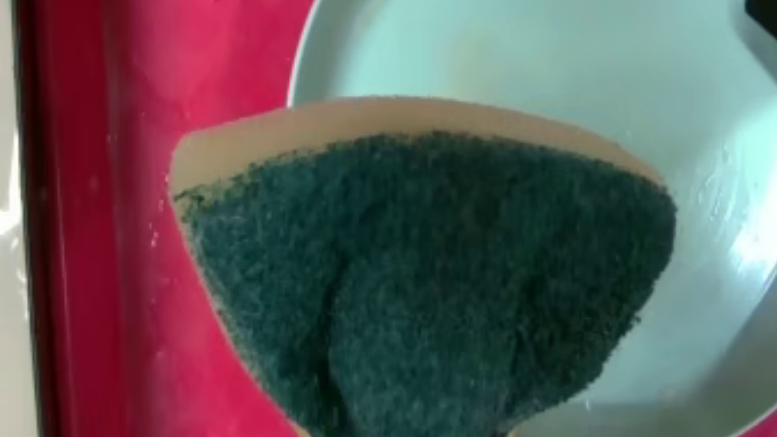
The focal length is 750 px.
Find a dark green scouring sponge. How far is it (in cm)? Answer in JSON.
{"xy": [428, 263], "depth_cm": 7.6}
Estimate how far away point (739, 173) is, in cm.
23.5
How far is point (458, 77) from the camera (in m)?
0.214
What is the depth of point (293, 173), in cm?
7.2
